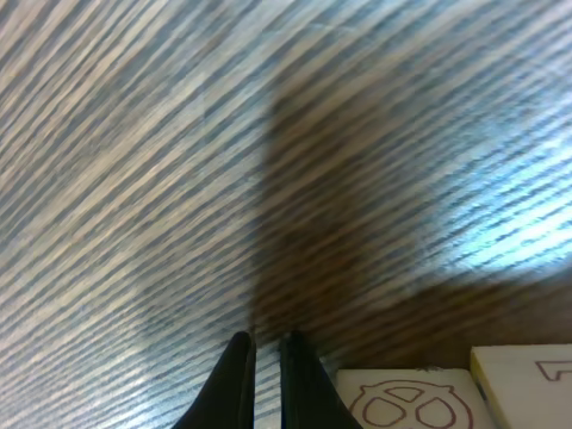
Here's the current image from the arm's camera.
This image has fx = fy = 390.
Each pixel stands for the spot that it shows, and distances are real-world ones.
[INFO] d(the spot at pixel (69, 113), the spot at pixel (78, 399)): 0.090 meters
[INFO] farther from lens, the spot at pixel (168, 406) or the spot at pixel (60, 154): the spot at pixel (168, 406)
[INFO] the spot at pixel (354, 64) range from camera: 0.071 meters
